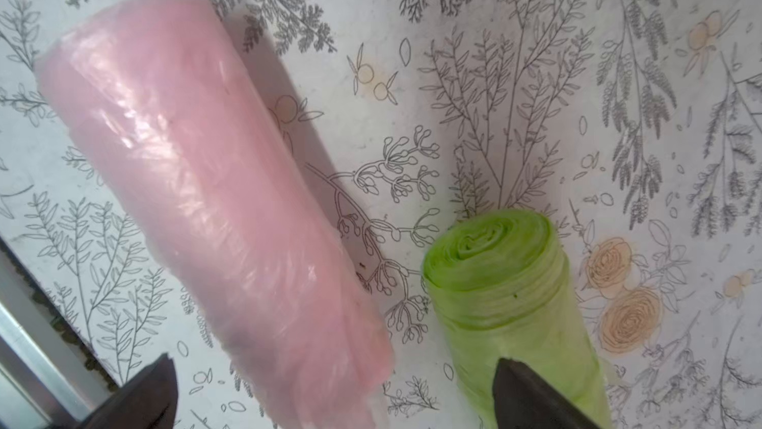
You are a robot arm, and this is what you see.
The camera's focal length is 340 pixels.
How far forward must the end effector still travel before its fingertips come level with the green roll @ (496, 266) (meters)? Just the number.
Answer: 0.039
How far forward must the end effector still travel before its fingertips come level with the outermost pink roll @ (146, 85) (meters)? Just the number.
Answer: 0.027
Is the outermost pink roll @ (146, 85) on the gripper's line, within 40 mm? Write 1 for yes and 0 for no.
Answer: 0
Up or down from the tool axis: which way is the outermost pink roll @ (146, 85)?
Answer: up
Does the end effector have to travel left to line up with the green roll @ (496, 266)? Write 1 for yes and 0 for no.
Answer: 0
